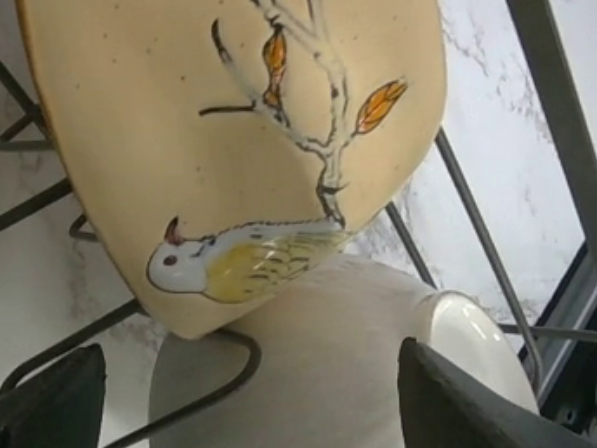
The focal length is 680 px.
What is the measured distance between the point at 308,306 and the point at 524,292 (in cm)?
27.1

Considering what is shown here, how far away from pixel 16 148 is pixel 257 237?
0.11 metres

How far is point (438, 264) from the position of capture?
1.121ft

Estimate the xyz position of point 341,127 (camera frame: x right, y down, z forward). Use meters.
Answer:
(0.007, -0.016, 0.116)

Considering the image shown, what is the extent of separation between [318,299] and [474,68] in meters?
0.22

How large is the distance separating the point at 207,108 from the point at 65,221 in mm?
119

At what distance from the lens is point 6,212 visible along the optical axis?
19.1 cm

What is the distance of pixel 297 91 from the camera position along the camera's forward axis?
0.359 ft

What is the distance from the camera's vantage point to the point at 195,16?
0.10 metres

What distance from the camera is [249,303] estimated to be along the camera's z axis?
0.14 metres

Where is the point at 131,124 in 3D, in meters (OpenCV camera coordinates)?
(-0.025, -0.015, 0.102)

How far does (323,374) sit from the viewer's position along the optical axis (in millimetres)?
153

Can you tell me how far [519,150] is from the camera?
385 millimetres

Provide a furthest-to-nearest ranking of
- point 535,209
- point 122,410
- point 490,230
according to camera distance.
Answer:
point 535,209 → point 490,230 → point 122,410

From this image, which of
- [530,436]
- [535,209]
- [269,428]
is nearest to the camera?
[530,436]

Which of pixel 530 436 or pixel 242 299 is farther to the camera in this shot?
pixel 242 299

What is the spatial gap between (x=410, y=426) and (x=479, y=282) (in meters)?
0.24

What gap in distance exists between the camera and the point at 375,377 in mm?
154

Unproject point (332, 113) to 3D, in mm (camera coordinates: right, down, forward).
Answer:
(5, -18, 114)

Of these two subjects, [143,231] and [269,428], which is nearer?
[143,231]

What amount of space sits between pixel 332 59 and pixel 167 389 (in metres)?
0.09

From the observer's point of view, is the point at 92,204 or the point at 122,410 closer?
the point at 92,204

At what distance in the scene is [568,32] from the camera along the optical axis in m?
0.41
